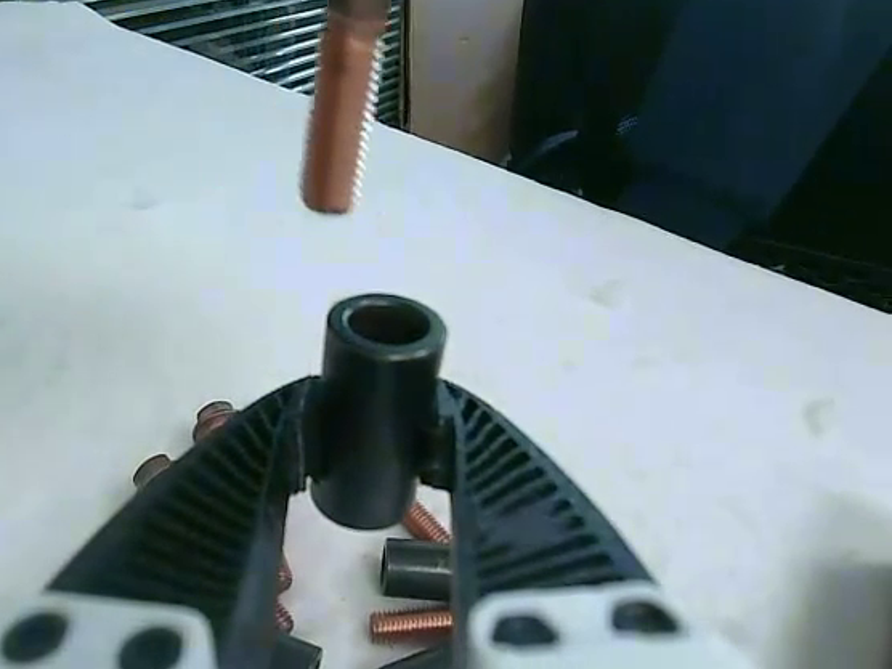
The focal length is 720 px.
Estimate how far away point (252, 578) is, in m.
0.087
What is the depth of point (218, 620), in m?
0.078
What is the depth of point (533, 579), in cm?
8.4
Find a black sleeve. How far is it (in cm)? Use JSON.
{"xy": [381, 401], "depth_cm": 11.6}
